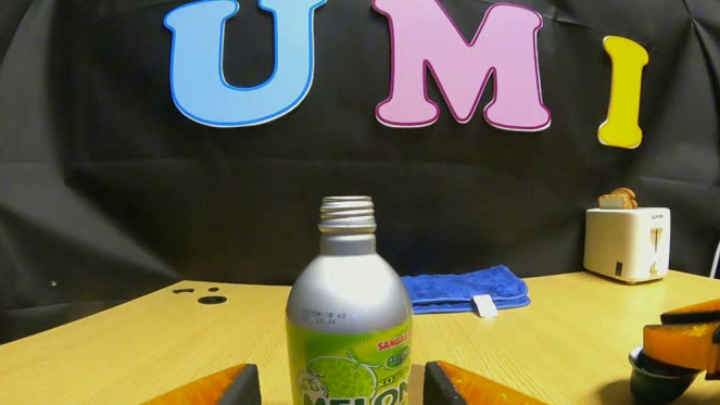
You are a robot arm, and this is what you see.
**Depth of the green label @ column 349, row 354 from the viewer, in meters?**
I'd say 0.139 meters.

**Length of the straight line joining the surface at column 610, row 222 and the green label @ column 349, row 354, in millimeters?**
~665 millimeters

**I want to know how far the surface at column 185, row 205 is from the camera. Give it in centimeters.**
58.9 centimeters from the camera.

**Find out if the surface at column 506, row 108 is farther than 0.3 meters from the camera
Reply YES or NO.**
YES

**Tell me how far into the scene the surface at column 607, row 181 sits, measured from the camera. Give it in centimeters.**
Roughly 62.8 centimeters from the viewpoint.

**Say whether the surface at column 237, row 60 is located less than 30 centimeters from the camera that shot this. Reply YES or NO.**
NO

